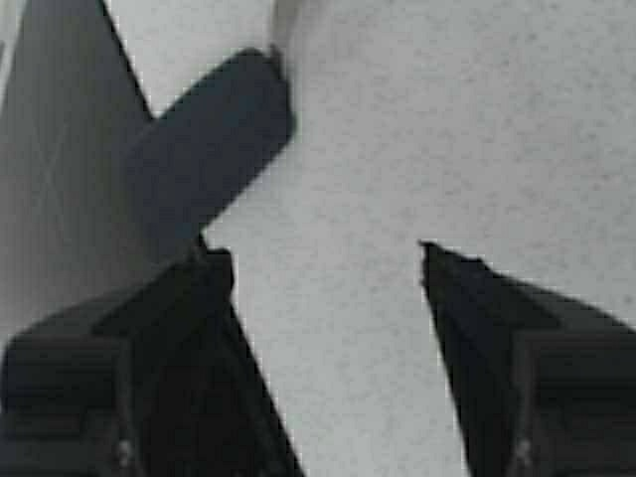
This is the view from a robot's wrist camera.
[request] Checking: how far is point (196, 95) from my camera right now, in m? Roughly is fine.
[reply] Roughly 0.29 m from the viewpoint.
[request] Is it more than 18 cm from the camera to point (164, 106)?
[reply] yep
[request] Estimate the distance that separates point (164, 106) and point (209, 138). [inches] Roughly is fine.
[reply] Approximately 2 in.
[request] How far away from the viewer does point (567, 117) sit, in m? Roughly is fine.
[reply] It's 0.17 m away.
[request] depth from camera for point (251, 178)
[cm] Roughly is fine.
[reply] Around 27 cm.
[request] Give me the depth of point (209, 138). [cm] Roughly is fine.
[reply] 28 cm.
